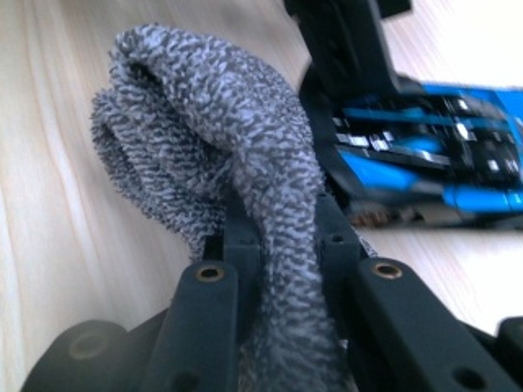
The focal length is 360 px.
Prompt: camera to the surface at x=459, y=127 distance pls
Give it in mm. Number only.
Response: 144

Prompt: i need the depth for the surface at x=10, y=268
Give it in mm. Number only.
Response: 111

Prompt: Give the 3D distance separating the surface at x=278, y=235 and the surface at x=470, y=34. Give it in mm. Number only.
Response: 224

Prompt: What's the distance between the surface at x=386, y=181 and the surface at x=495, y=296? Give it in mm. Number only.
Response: 77

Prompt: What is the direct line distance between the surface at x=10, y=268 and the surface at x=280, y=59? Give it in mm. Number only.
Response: 146

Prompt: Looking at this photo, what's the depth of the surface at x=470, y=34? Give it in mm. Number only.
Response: 228

